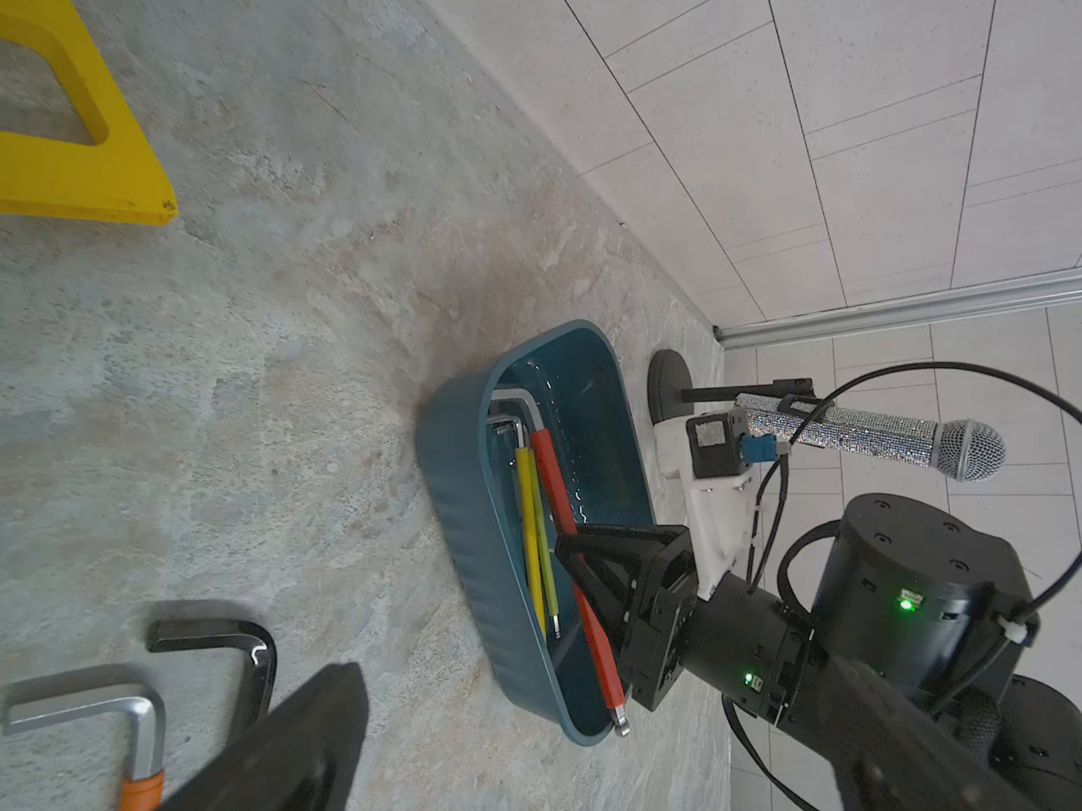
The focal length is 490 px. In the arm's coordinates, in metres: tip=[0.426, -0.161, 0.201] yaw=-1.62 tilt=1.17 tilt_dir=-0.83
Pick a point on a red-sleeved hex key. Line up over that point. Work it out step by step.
Red-sleeved hex key: at (560, 493)
Going straight down, the gripper lands at: (177, 604)
Gap right in the image ≈ 0.209 m
Gap up in the image ≈ 0.049 m
Image right, in the arm's axes = (cos(yaw), sin(yaw)) = (cos(-1.62), sin(-1.62)) = (-0.049, -0.999)
Image up, in the arm's axes = (-sin(yaw), cos(yaw)) = (0.999, -0.049)
Move = gap right × image right + gap up × image up = 0.209 × (-0.049, -0.999) + 0.049 × (0.999, -0.049) = (0.039, -0.211) m
Goal = tip + move = (0.426, -0.161) + (0.039, -0.211) = (0.465, -0.372) m
Length of the move = √(0.039² + (-0.211)²) = 0.215 m
Already lined up (within 0.02 m)? 0.215 ≥ 0.02, so no
